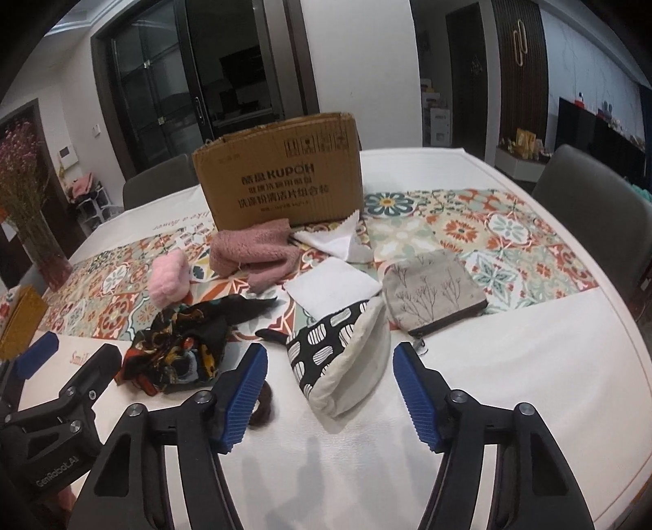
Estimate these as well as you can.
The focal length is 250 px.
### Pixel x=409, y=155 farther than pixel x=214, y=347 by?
By about 39.2 cm.

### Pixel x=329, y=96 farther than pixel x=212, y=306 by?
By about 88.9 cm.

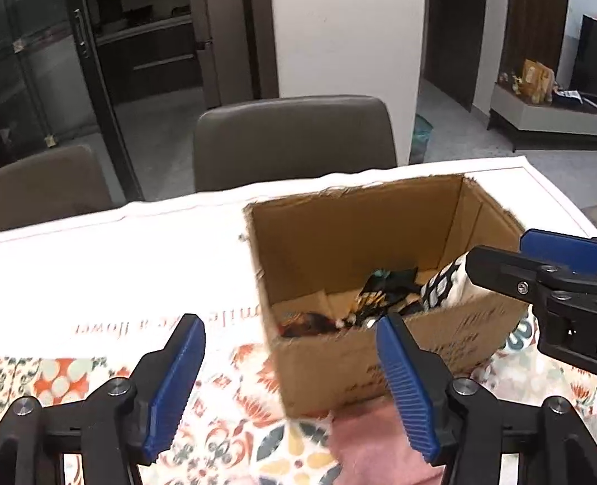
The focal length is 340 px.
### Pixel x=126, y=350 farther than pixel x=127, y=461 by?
By about 30.4 cm.

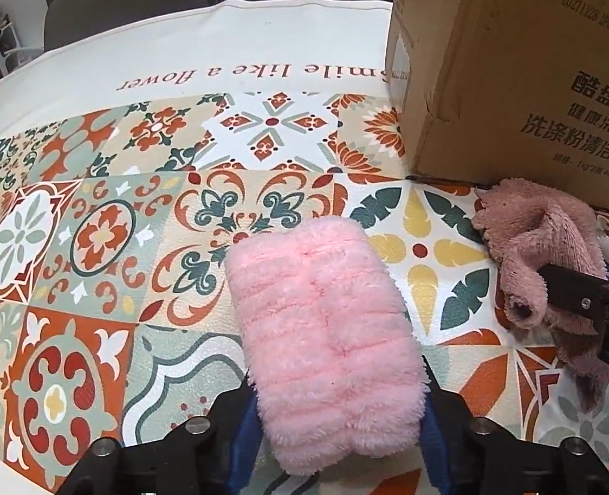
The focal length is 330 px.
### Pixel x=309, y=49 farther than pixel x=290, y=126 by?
By about 7.2 cm.

